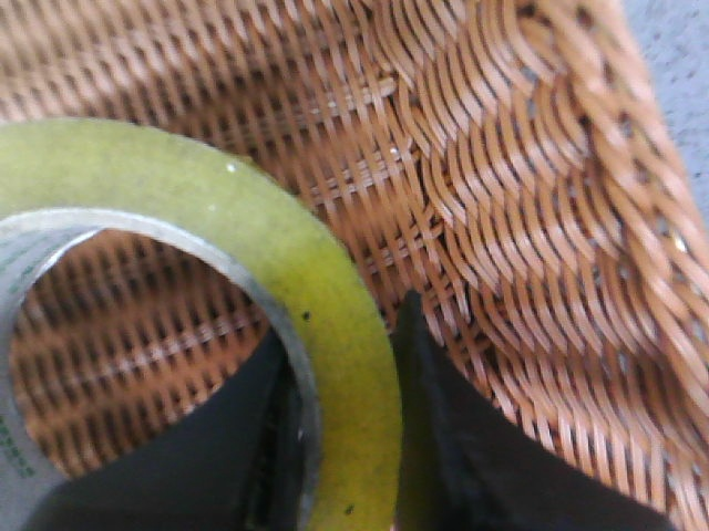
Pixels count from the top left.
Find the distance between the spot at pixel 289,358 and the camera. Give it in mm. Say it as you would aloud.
Ninety-nine millimetres.
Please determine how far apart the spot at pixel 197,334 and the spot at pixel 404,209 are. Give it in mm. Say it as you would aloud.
Seventy-two millimetres.
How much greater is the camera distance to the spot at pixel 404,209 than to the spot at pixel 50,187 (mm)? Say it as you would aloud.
Sixty-eight millimetres.
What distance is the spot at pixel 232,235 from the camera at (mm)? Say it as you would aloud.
Ninety-five millimetres.
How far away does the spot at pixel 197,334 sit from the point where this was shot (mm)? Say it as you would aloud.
One hundred sixty-three millimetres.
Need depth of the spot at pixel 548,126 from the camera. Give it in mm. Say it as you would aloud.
One hundred seventeen millimetres.
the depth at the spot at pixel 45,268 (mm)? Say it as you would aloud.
One hundred forty-two millimetres.
